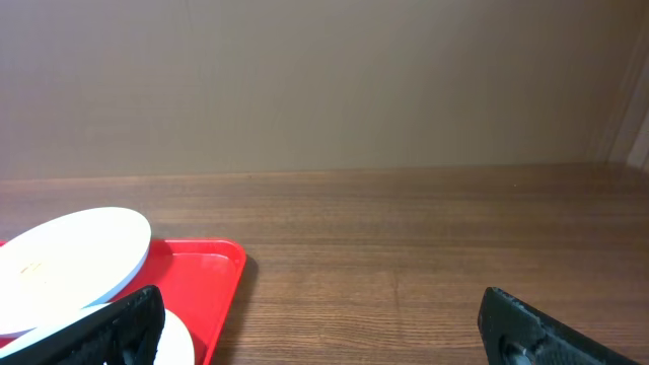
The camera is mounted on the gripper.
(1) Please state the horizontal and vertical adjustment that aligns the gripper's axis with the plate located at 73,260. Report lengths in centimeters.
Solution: 30.5 centimeters to the left; 18.2 centimeters down
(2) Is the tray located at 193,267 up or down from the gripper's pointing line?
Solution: down
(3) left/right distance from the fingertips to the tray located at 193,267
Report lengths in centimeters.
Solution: 15.3 centimeters to the left
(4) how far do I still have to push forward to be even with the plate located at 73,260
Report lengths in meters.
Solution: approx. 0.249 meters
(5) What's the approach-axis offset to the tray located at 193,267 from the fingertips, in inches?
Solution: approx. 9.3 inches
